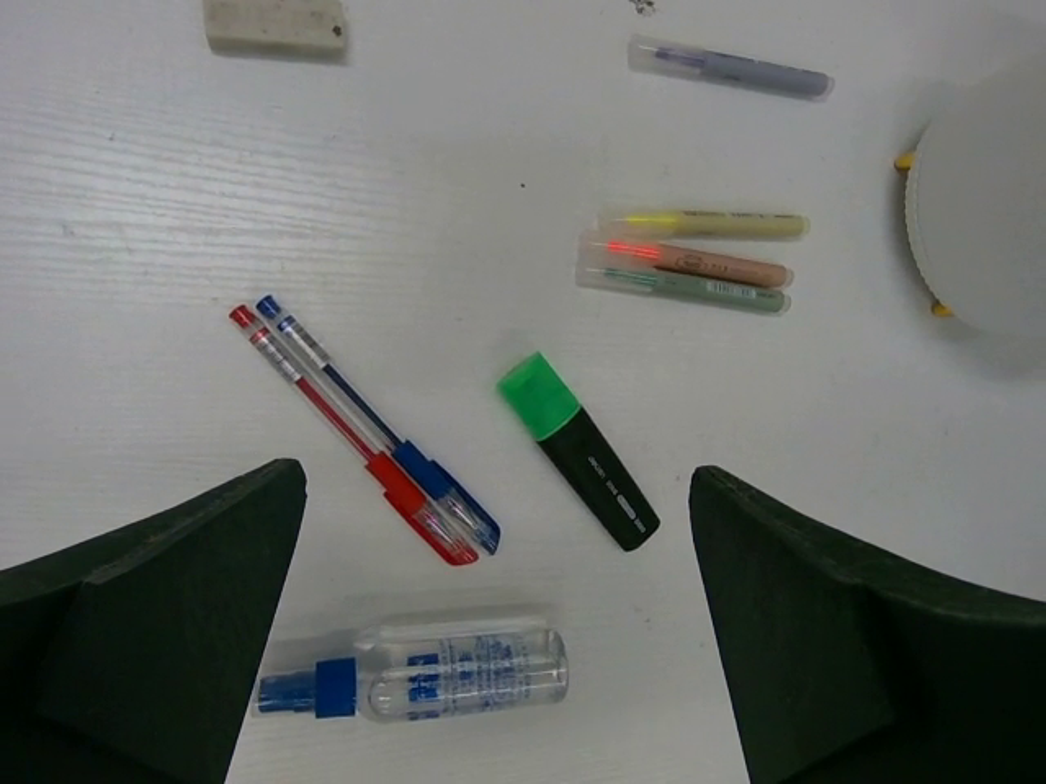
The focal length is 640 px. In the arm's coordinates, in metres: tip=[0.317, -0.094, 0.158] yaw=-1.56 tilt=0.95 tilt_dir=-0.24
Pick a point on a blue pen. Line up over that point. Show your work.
Blue pen: pixel (427, 472)
Going straight down, the gripper lands at: (403, 449)
Gap right in the picture ≈ 0.010 m
Gap up in the picture ≈ -0.010 m
Picture right, in the arm's axes = (cos(yaw), sin(yaw)) = (cos(-1.56), sin(-1.56)) = (0.011, -1.000)
Picture up, in the arm's axes = (-sin(yaw), cos(yaw)) = (1.000, 0.011)
Move = gap right × picture right + gap up × picture up = 0.010 × (0.011, -1.000) + (-0.010) × (1.000, 0.011) = (-0.010, -0.010) m
New position = tip + move = (0.317, -0.094) + (-0.010, -0.010) = (0.307, -0.104) m
Length of the move = √((-0.010)² + (-0.010)²) = 0.014 m
Lined up before moving (within 0.02 m)? 0.014 < 0.02, so yes
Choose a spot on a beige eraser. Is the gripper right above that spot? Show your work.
Beige eraser: pixel (306, 28)
Going straight down, the gripper lands at: (403, 449)
Gap right in the picture ≈ -0.043 m
Gap up in the picture ≈ 0.173 m
Picture right, in the arm's axes = (cos(yaw), sin(yaw)) = (cos(-1.56), sin(-1.56)) = (0.011, -1.000)
Picture up, in the arm's axes = (-sin(yaw), cos(yaw)) = (1.000, 0.011)
Move = gap right × picture right + gap up × picture up = -0.043 × (0.011, -1.000) + 0.173 × (1.000, 0.011) = (0.173, 0.045) m
New position = tip + move = (0.317, -0.094) + (0.173, 0.045) = (0.490, -0.049) m
Length of the move = √(0.173² + 0.045²) = 0.179 m
Lined up (within 0.02 m)? 0.179 ≥ 0.02, so no
